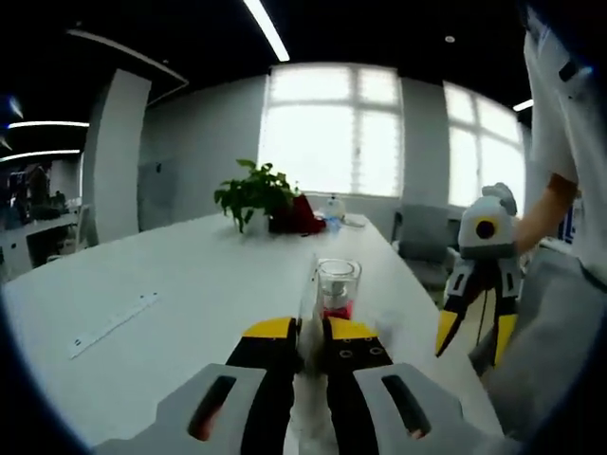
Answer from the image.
Taking depth into account, the surface at <148, 323> and the surface at <188, 195> are 2.78 metres apart.
Along the camera's viewing axis, the surface at <364, 127> is 2.19 metres out.
Compared with the surface at <420, 202>, the surface at <188, 195> is farther from the lens by 0.36 metres.
